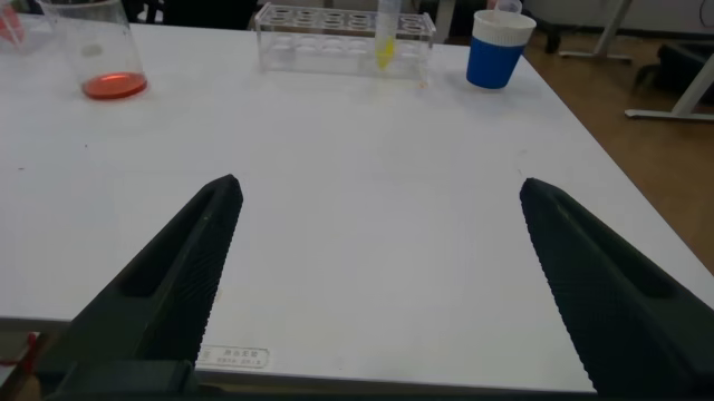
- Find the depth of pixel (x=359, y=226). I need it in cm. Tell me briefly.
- The depth is 30.6 centimeters.
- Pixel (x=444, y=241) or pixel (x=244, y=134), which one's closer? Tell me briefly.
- It's pixel (x=444, y=241).
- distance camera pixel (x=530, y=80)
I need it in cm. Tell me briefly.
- Roughly 54.0 centimeters from the viewpoint.
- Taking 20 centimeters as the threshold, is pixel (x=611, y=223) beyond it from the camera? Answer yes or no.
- yes
